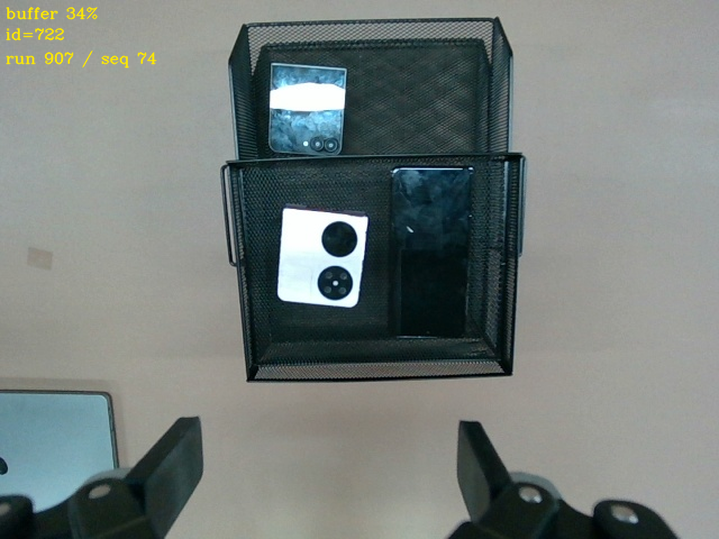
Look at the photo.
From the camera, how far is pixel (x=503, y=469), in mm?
117 millimetres.
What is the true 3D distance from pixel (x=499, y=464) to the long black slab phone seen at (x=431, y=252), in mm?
321 millimetres.
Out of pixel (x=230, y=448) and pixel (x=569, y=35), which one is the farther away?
Pixel (x=230, y=448).
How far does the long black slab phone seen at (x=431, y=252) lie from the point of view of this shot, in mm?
431 millimetres.
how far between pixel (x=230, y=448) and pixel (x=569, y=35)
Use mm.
656 millimetres.
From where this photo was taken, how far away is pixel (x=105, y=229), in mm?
524 millimetres.
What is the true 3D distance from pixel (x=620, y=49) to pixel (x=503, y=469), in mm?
541 millimetres.
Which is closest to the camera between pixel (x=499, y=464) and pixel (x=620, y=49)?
Pixel (x=499, y=464).
